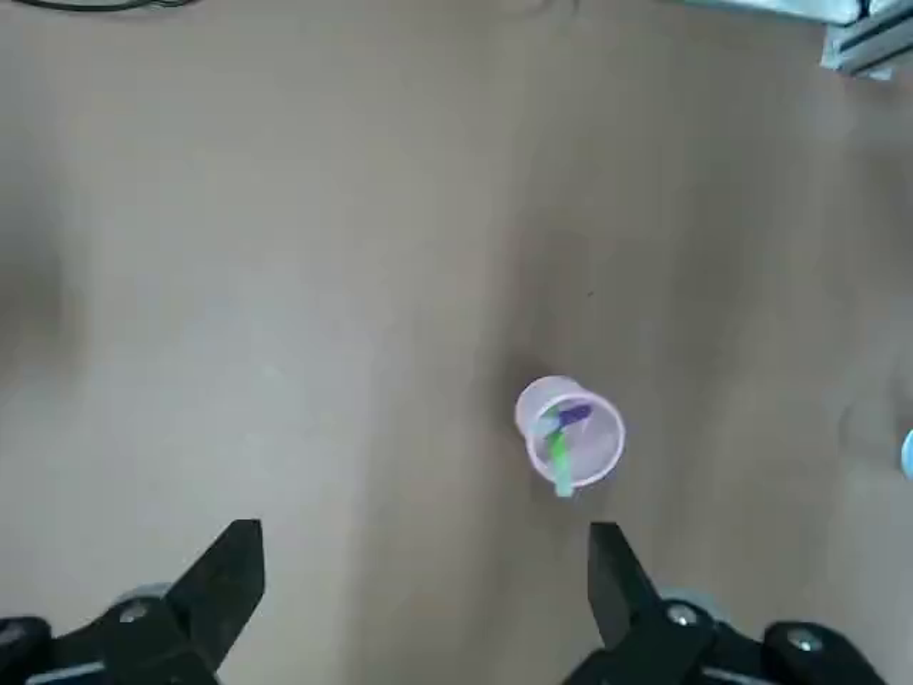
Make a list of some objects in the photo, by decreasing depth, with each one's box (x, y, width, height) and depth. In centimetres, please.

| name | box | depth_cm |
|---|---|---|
| white plastic cup | [515, 375, 110, 113] | 55.3 |
| purple marker | [558, 404, 34, 24] | 55.1 |
| green marker | [546, 430, 27, 68] | 53.7 |
| metal aluminum profile | [822, 0, 91, 78] | 51.8 |

